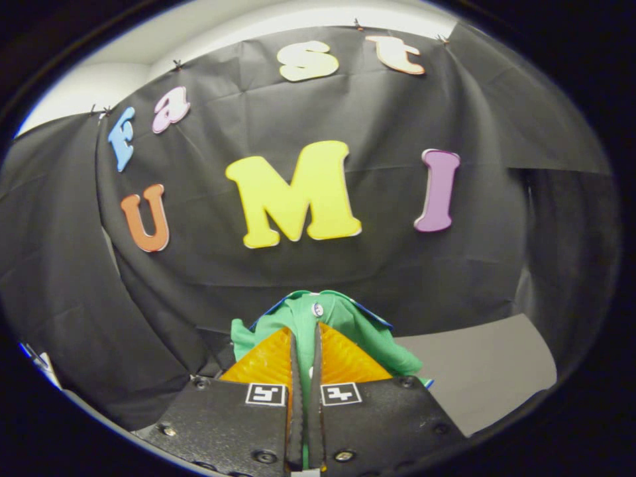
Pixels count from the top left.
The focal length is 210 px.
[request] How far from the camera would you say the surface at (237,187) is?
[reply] It's about 0.624 metres away.
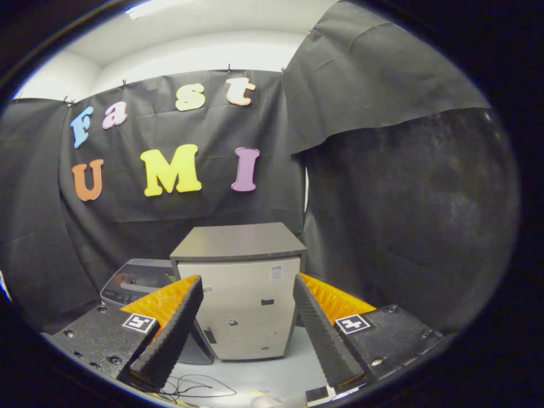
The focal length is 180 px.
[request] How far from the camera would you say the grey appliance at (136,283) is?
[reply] It's about 0.612 metres away.
